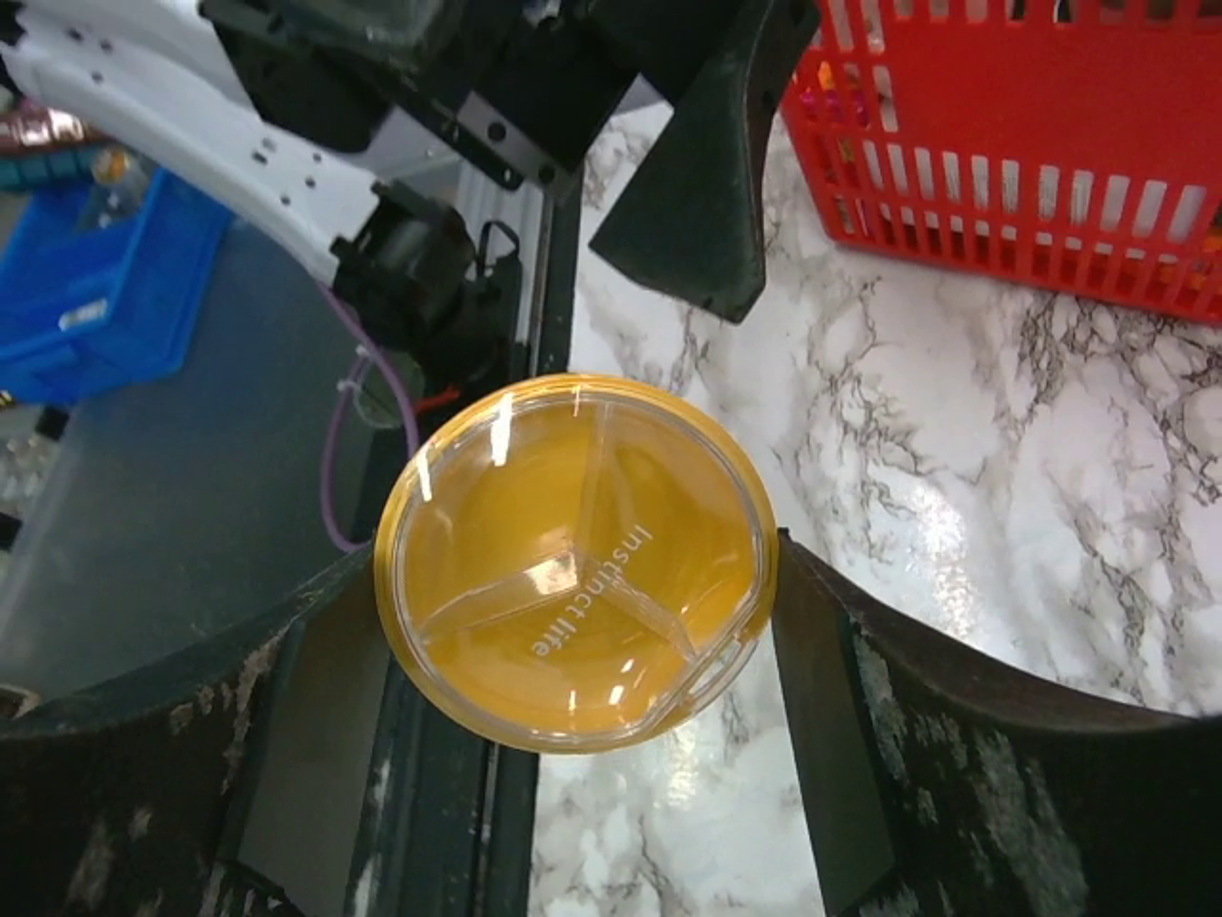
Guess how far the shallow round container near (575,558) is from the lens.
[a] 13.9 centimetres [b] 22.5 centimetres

a

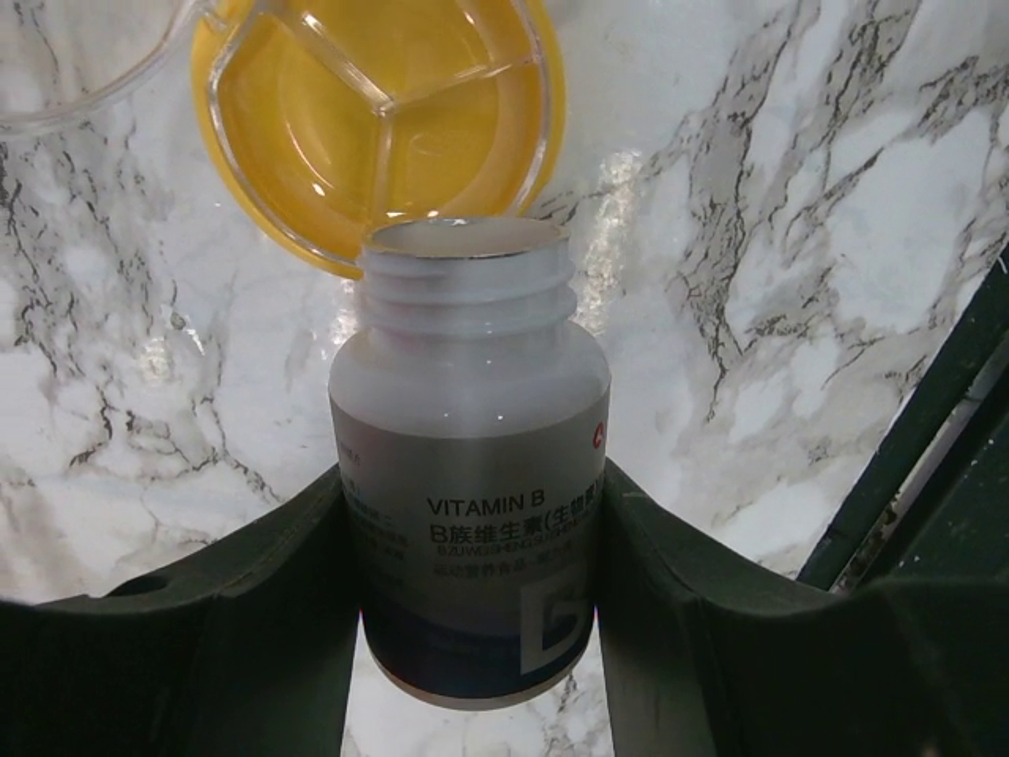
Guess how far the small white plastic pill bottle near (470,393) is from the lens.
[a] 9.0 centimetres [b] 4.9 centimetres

a

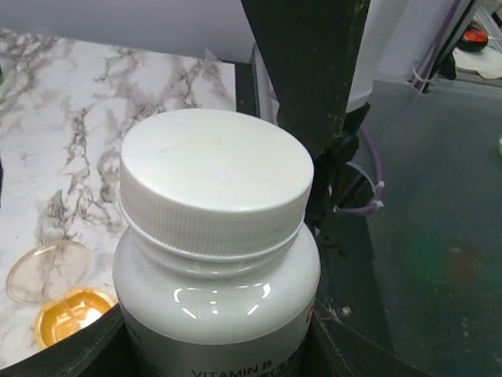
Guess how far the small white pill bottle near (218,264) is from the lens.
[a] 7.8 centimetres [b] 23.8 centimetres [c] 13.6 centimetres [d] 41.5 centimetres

a

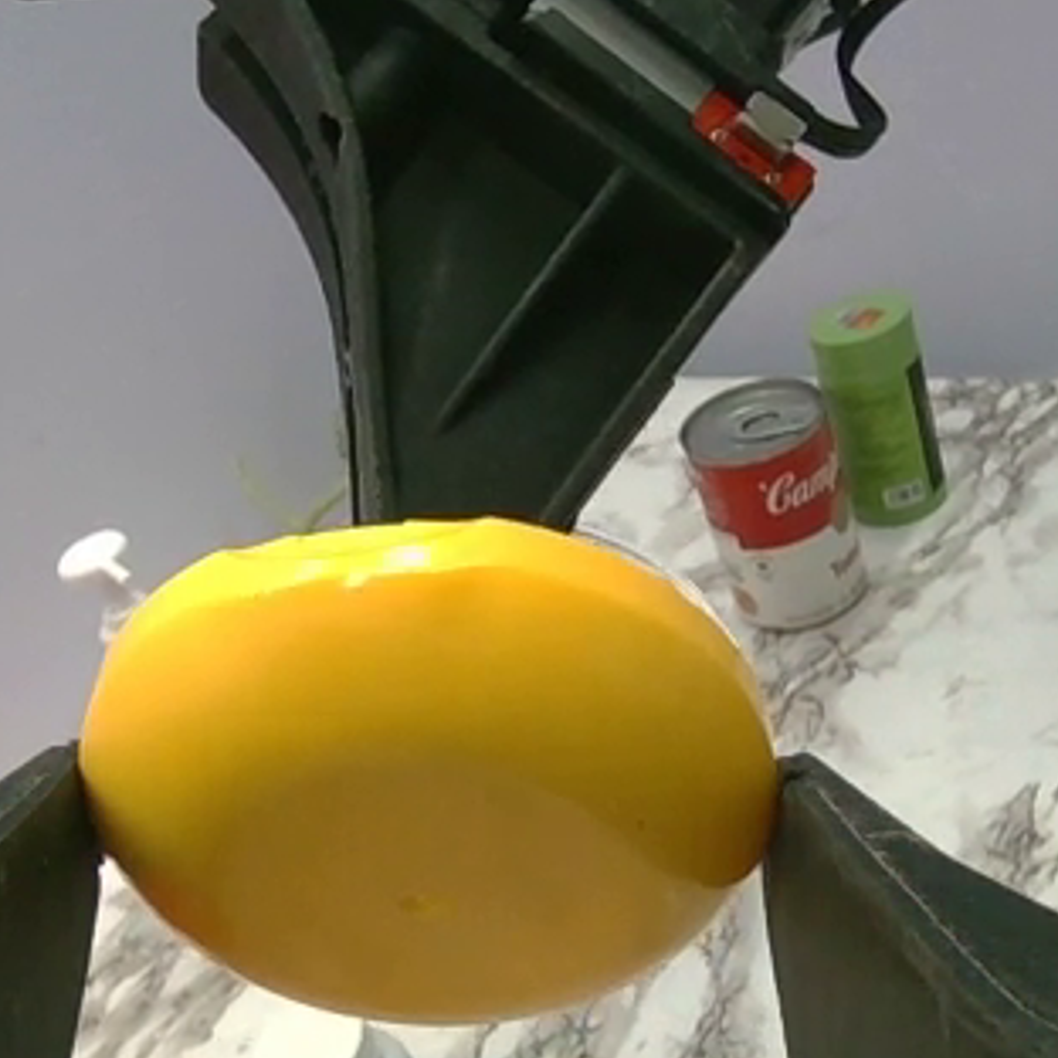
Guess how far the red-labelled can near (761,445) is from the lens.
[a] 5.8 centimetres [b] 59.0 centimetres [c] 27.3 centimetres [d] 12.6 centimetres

b

